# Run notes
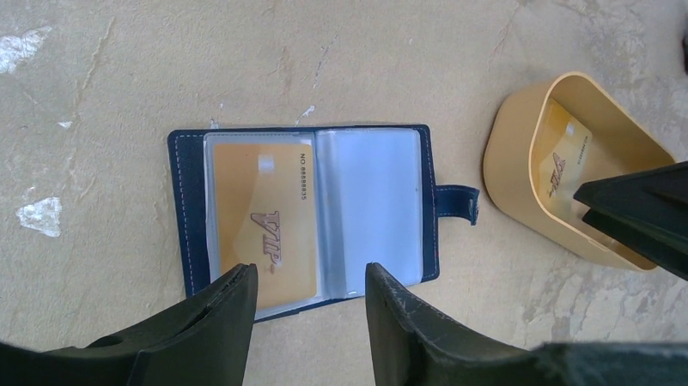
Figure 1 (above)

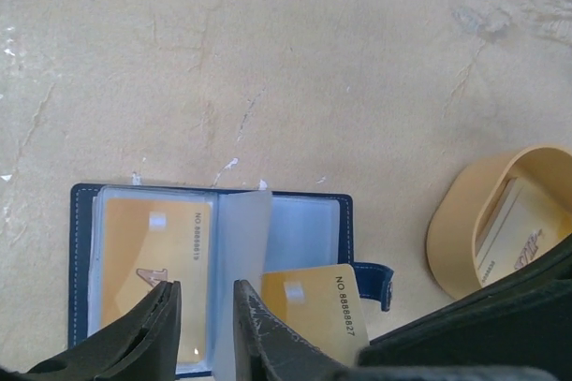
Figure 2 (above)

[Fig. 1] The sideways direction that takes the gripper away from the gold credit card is right.
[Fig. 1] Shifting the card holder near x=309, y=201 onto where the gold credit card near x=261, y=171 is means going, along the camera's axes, 2.3 cm left, 1.5 cm up and 1.5 cm back.
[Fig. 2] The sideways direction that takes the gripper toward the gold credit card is left.
